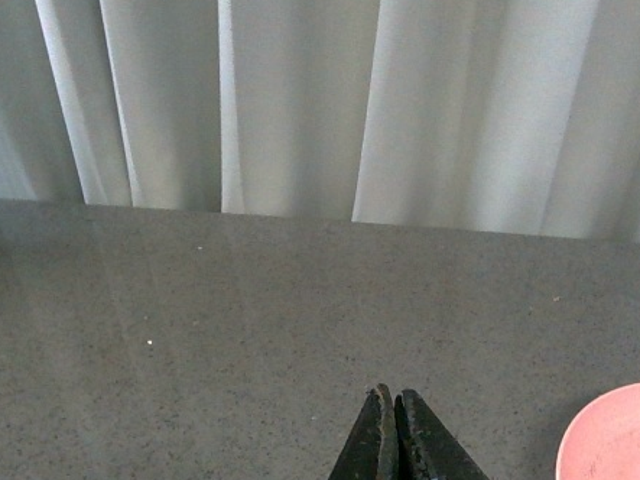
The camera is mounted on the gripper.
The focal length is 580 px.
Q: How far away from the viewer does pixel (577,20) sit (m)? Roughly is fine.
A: It's about 0.52 m away.
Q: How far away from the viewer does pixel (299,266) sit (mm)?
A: 598 mm.
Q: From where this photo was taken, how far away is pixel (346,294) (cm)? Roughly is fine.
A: Estimated at 55 cm.
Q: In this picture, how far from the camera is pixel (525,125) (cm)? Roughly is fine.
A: Roughly 58 cm from the viewpoint.
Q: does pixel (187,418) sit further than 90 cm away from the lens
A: no
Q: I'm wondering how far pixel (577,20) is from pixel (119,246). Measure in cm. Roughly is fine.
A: I'd say 51 cm.
